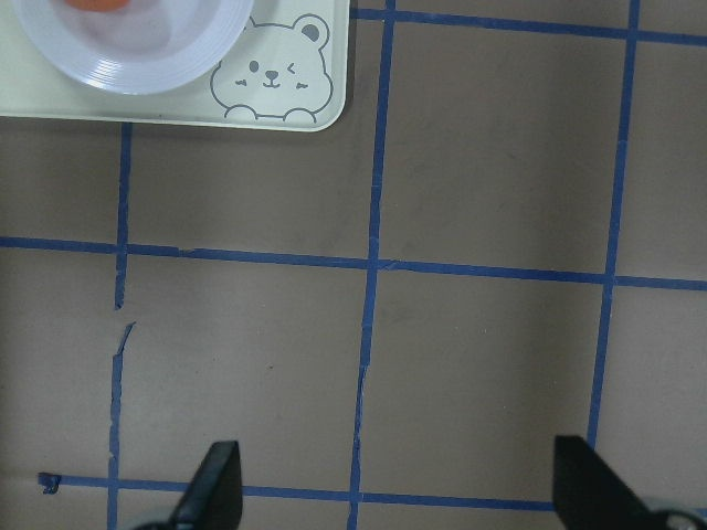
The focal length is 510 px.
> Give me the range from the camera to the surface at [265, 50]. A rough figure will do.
49 cm
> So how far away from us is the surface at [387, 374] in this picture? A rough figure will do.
52 cm
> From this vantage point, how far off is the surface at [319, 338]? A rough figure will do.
51 cm
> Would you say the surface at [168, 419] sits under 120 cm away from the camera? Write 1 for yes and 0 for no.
1
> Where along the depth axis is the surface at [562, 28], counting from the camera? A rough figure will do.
49 cm
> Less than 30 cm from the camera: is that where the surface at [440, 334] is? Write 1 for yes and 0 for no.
0
